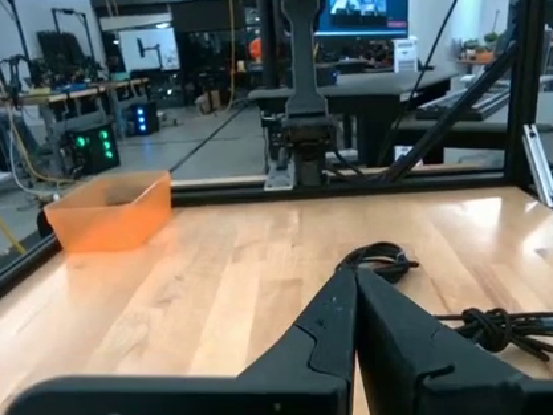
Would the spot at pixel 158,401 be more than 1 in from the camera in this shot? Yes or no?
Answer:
yes
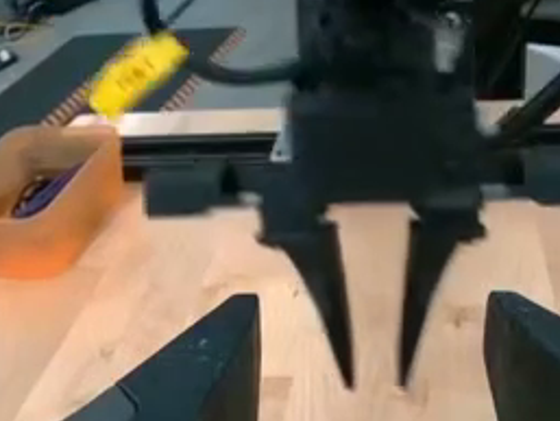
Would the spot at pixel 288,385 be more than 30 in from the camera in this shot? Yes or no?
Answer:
no
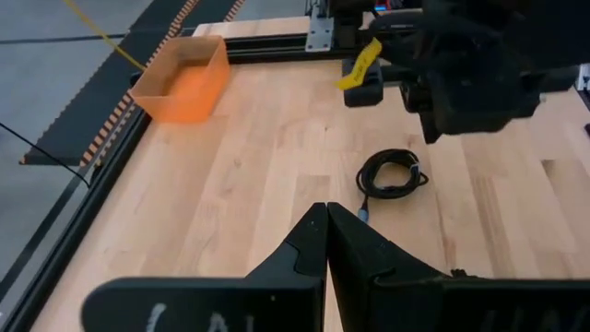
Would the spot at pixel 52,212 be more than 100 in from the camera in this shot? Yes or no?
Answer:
no
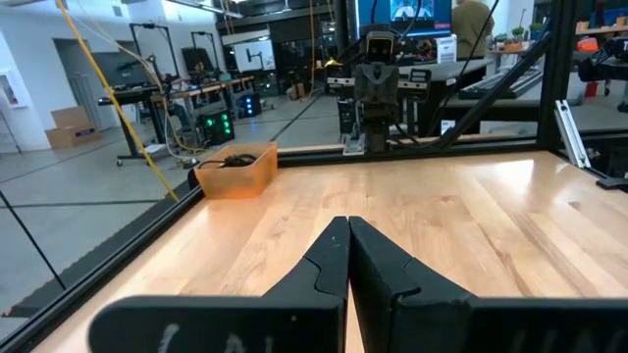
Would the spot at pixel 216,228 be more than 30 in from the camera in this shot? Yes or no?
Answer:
no
